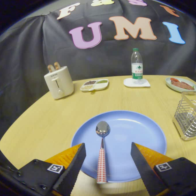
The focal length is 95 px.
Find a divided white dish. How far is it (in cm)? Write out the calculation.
Pixel: (94, 85)
Edges: (80, 87), (108, 83)
Span in pixels = sqrt((108 - 80)^2 + (87 - 83)^2) = 28 px
Actual span: about 16.6 cm
Depth = focal length * actual span / span in pixels = 95 * 16.6 / 28 = 56.3 cm
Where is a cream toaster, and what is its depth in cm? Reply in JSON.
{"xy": [59, 82], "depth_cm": 42.0}
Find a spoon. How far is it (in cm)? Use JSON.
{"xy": [102, 150], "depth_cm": 16.9}
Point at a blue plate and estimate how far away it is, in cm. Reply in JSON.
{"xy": [136, 135], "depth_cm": 21.3}
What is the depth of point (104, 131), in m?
0.229
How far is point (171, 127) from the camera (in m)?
0.219
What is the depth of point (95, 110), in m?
0.341
